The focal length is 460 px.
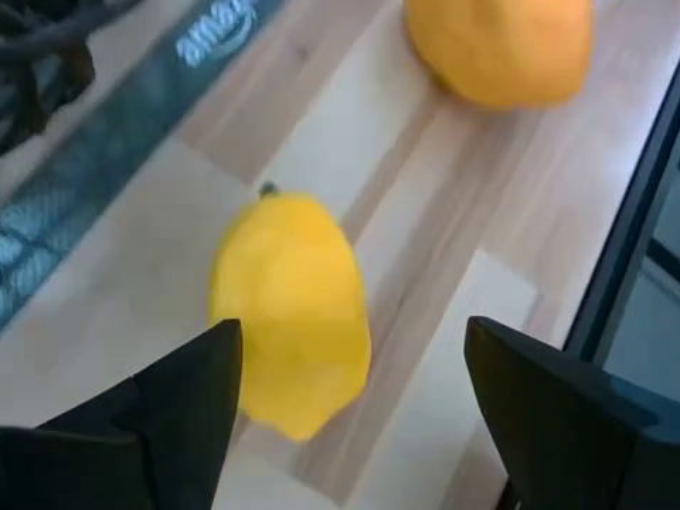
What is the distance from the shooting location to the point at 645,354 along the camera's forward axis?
119.8cm

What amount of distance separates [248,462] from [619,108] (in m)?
0.23

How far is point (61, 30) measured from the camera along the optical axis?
0.14m

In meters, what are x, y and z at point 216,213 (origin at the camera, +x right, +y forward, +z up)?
(-0.043, 0.157, 0.014)

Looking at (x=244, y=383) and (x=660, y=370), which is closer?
(x=244, y=383)

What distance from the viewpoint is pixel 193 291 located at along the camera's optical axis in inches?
5.88

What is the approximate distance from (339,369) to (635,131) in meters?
0.20

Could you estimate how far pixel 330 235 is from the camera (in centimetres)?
13.0

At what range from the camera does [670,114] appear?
0.24 metres

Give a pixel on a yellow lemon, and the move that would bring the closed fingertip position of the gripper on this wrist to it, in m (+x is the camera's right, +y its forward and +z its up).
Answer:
[285,319], offset (-0.017, 0.008, 0.004)

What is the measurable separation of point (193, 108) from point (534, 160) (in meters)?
0.15

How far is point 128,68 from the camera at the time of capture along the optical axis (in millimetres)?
156

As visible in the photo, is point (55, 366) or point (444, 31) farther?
point (444, 31)

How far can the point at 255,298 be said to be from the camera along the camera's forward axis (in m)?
0.12

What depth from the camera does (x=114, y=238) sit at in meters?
0.14

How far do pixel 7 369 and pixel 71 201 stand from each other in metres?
0.05

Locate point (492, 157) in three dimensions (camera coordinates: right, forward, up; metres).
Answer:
(0.065, 0.201, 0.041)

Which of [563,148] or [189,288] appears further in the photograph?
[563,148]
